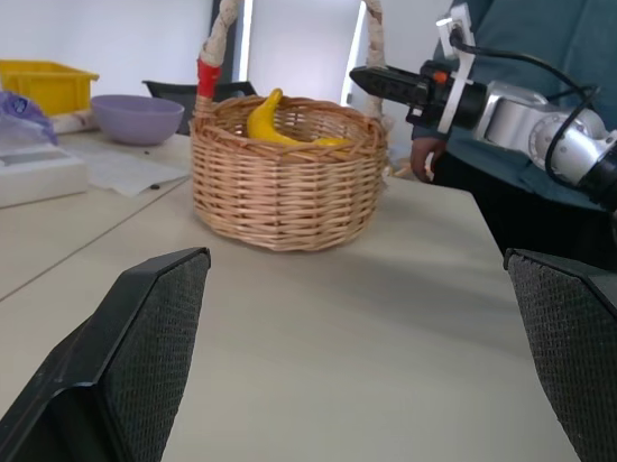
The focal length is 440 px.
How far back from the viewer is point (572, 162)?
38.0cm

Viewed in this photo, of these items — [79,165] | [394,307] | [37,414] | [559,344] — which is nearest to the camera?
[37,414]

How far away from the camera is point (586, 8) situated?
2.118ft

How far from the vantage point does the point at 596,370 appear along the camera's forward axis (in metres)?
0.069

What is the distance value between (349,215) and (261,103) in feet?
0.624

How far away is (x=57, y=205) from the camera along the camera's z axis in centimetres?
44.4

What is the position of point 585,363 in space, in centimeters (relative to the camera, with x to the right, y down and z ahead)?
(4.6, 2.2, 7.2)

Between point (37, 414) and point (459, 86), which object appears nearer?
point (37, 414)

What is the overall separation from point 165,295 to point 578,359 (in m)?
0.072

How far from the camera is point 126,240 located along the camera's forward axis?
395mm

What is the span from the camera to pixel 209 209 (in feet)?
1.373

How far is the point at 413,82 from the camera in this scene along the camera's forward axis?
17.03 inches

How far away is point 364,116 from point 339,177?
12.2cm

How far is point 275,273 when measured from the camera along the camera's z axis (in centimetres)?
38.0

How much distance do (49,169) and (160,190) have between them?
114 millimetres

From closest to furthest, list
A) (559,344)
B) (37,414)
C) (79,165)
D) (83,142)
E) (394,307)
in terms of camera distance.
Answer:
(37,414) < (559,344) < (394,307) < (79,165) < (83,142)

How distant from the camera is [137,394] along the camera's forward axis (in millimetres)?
68

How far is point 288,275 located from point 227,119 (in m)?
0.212

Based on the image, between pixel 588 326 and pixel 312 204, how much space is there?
32.7 centimetres

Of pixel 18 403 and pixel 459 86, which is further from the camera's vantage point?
pixel 459 86

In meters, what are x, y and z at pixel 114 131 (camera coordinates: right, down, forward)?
(-0.279, -0.144, 0.649)

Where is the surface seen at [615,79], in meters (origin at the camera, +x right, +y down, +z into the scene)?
(0.459, -0.228, 0.649)

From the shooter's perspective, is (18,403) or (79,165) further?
(79,165)
